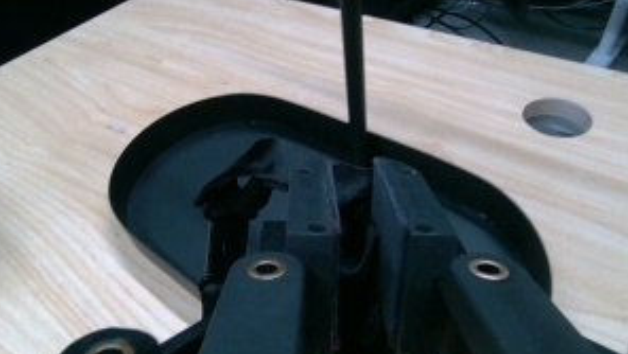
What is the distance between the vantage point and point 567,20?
65.09 inches

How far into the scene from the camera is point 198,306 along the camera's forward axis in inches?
10.67

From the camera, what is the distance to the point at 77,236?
0.324 meters

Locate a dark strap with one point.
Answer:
(236,191)

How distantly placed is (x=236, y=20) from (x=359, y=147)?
30.5 centimetres

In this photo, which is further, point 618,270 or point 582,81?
point 582,81

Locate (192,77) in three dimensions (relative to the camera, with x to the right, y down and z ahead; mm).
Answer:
(-121, -99, 458)

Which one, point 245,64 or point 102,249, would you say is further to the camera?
point 245,64

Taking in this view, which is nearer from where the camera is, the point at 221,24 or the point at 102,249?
the point at 102,249

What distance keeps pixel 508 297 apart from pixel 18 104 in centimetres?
52.0

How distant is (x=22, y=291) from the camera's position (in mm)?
294

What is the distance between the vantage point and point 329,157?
1.130 ft

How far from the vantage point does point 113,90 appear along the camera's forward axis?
46.0 cm

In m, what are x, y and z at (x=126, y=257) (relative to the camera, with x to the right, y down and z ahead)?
(-0.125, 0.054, 0.305)

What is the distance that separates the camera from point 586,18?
1.646 metres

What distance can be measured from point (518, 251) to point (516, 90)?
6.94 inches

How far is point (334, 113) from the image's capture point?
0.391 m

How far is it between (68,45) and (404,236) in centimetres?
57.8
